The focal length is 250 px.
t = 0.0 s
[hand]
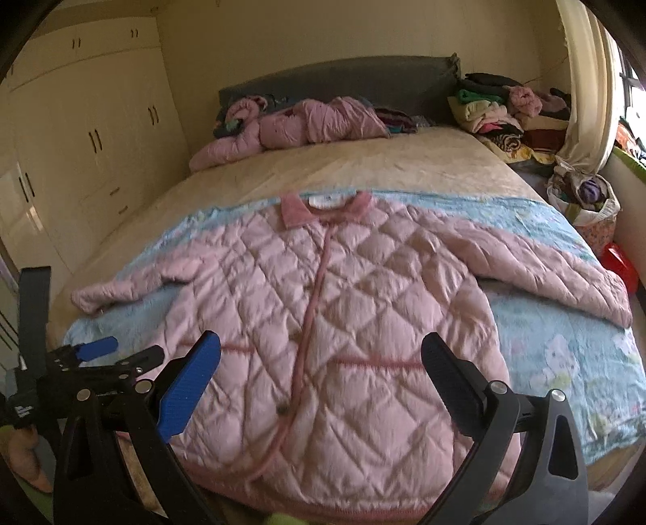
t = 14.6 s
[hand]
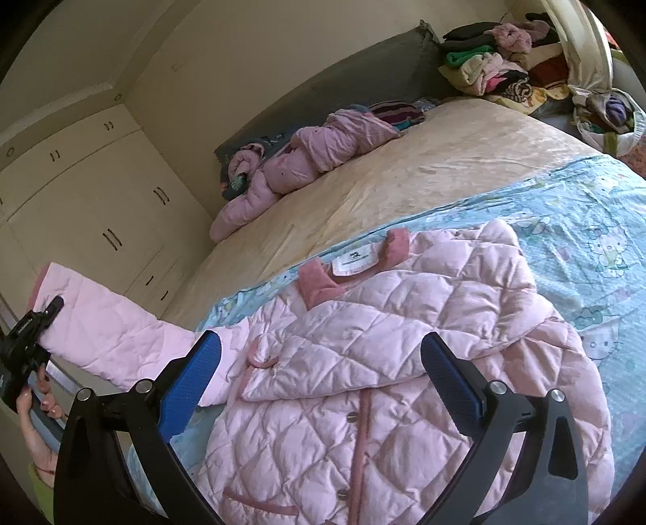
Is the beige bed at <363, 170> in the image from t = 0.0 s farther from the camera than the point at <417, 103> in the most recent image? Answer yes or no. No
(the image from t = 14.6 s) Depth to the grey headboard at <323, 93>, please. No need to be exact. 1551 millimeters
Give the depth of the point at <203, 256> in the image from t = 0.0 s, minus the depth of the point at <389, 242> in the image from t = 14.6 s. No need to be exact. 80 millimeters
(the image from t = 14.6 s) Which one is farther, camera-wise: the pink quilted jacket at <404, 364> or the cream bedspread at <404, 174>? The cream bedspread
